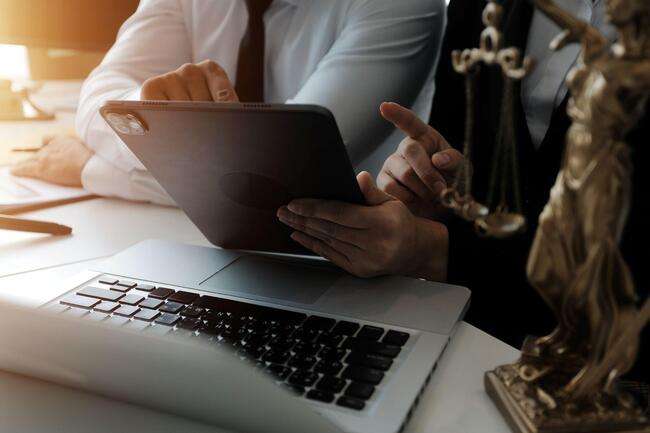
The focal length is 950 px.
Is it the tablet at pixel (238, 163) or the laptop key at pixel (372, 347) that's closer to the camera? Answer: laptop key
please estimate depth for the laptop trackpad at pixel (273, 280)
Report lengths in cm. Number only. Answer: 80.8
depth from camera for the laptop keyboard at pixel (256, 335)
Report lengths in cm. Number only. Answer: 69.9
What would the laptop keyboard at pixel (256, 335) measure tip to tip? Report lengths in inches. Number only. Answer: 9.6
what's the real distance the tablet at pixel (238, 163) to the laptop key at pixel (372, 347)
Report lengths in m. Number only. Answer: 0.202
